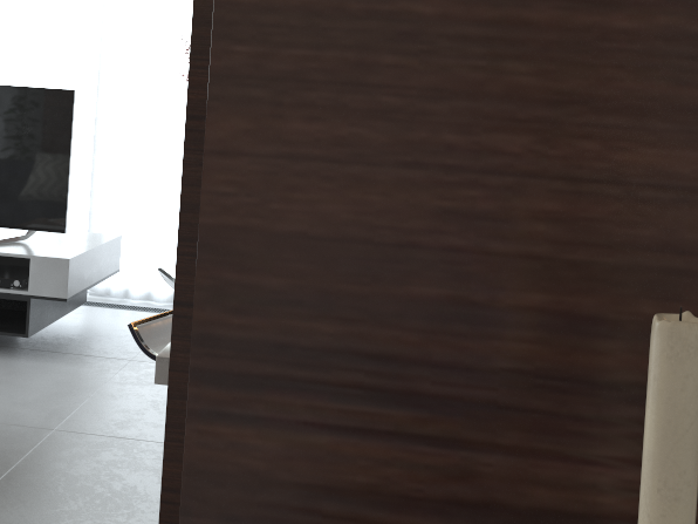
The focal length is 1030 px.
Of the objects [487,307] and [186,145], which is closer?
[487,307]

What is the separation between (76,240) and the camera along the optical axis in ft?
17.5

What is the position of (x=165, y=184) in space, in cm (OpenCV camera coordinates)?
(-112, -47, 629)

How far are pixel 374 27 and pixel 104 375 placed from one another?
451cm

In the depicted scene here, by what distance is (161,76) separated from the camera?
20.1ft

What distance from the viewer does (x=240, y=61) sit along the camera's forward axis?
483 mm

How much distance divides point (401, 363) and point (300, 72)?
144mm

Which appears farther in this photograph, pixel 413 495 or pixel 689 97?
pixel 413 495

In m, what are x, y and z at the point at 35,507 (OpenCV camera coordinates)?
(-0.98, 0.76, 3.33)

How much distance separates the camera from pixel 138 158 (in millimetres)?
6277

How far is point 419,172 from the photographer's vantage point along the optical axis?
486 millimetres

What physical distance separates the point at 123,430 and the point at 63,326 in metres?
1.71

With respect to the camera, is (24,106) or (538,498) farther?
(24,106)

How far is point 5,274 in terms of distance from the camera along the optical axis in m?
4.92

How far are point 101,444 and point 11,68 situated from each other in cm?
321

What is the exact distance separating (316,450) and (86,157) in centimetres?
606

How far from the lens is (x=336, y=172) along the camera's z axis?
488 mm

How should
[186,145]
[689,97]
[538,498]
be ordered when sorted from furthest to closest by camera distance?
[186,145] → [538,498] → [689,97]

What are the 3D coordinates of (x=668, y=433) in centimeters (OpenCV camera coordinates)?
(8, 4, 28)

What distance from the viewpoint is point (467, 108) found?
0.48 metres

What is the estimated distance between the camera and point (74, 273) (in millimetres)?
4899

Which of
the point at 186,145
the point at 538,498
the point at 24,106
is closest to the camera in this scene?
the point at 538,498

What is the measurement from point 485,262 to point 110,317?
5.65 meters
